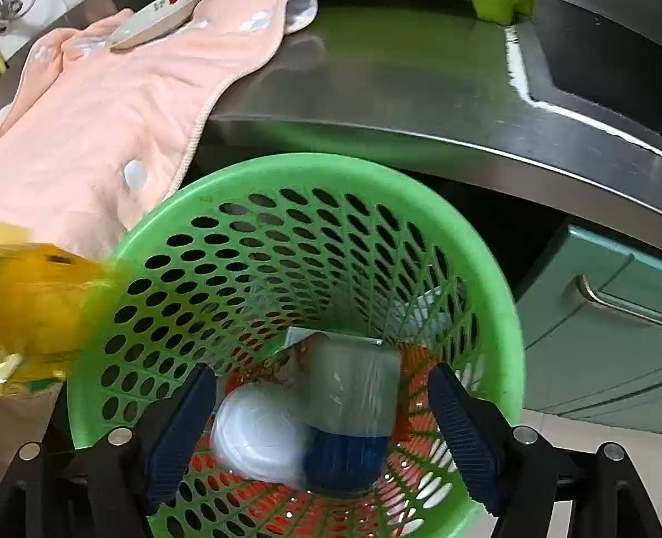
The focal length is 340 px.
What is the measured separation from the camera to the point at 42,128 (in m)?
0.298

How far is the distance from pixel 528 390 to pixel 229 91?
0.655 m

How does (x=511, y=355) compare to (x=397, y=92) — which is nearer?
(x=511, y=355)

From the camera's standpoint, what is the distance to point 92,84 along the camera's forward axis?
31.9cm

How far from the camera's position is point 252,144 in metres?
0.235

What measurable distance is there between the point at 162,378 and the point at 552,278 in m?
0.329

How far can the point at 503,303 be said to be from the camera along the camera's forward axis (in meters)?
0.156

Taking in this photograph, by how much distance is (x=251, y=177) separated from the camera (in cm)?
22.6

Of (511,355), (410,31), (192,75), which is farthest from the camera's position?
(410,31)

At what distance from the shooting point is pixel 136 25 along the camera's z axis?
15.03 inches

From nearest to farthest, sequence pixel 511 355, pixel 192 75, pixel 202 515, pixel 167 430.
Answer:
pixel 167 430
pixel 511 355
pixel 202 515
pixel 192 75

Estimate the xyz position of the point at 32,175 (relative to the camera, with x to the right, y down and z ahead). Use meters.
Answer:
(-0.300, -0.098, 0.238)

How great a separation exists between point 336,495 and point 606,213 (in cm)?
29.2

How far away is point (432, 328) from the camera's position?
0.243m

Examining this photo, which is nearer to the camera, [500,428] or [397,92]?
[500,428]

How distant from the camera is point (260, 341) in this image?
1.227 ft

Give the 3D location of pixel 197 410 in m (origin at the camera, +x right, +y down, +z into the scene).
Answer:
(-0.040, 0.043, 0.092)

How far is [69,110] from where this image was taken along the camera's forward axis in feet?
0.968

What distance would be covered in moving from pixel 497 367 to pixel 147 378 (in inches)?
9.44

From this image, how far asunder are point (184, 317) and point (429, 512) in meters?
0.235

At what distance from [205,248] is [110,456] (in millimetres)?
211

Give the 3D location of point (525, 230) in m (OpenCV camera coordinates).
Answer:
(0.155, -0.031, 0.240)

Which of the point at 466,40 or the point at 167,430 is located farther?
the point at 466,40
